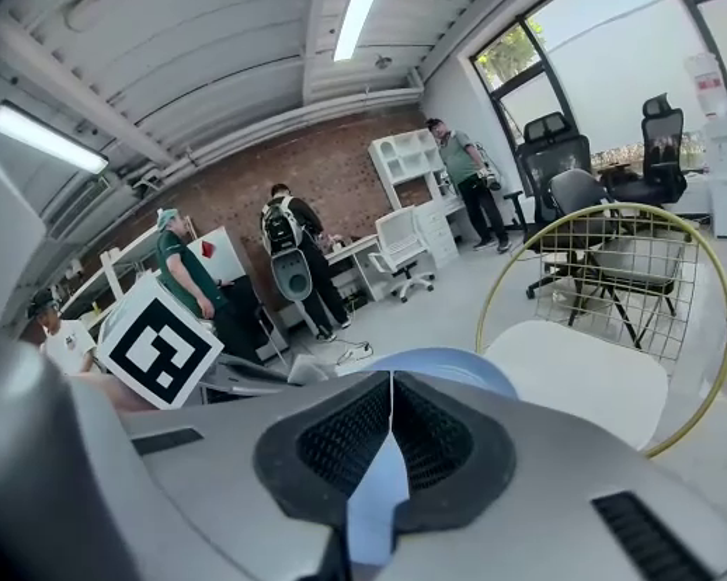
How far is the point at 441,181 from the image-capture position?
2.81m

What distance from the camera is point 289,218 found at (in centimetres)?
170.8

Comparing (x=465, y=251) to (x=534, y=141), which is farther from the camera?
(x=465, y=251)

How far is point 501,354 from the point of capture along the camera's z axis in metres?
0.45

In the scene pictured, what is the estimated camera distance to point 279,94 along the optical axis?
192.7cm

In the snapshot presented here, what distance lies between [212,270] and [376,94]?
292.1cm

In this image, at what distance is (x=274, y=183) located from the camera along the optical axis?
8.131 ft

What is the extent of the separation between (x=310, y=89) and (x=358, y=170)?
1.23m

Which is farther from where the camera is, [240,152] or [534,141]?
[240,152]

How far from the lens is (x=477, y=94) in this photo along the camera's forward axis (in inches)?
70.70

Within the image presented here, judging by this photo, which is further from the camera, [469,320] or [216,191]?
[216,191]

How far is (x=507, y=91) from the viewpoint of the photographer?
1.59 metres

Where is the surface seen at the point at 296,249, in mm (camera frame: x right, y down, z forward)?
(-551, -331, 1701)

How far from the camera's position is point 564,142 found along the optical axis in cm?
82.3

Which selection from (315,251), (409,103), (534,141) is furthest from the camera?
(409,103)

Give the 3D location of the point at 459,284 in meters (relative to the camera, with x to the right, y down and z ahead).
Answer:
(0.922, -0.050, 1.907)

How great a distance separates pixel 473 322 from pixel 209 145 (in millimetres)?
3145

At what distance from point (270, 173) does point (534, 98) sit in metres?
3.42

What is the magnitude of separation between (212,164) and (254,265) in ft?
4.79

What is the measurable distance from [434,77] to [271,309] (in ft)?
13.23

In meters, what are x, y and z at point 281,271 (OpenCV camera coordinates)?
(-0.684, -0.149, 1.729)

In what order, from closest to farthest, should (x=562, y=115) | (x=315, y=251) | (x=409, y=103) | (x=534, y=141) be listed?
(x=562, y=115), (x=534, y=141), (x=315, y=251), (x=409, y=103)

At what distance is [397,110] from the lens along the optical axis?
263.4 centimetres
